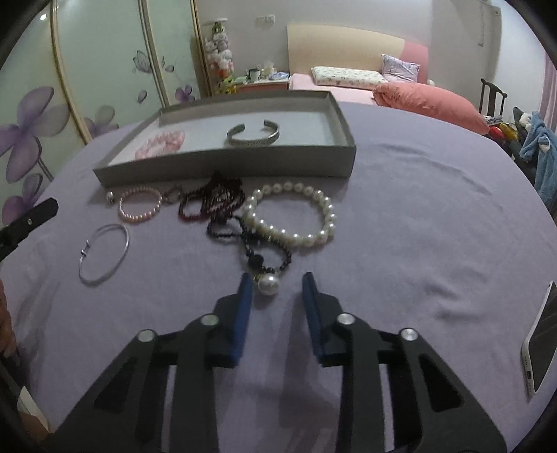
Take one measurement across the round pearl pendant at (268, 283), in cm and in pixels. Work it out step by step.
Real span ≈ 1.4 cm
Endpoints: (268, 273), (268, 295)
Span in pixels = 295 - 273 = 22 px
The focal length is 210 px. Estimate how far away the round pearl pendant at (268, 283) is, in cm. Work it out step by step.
Distance from the camera = focal length * real span / span in pixels = 210 * 1.4 / 22 = 13.4 cm
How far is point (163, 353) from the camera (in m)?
0.059
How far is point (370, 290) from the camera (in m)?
0.124
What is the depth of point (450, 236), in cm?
14.3
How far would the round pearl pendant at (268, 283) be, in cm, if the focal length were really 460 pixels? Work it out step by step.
Distance from the camera = focal length * real span / span in pixels = 460 * 1.4 / 22 = 29.3 cm
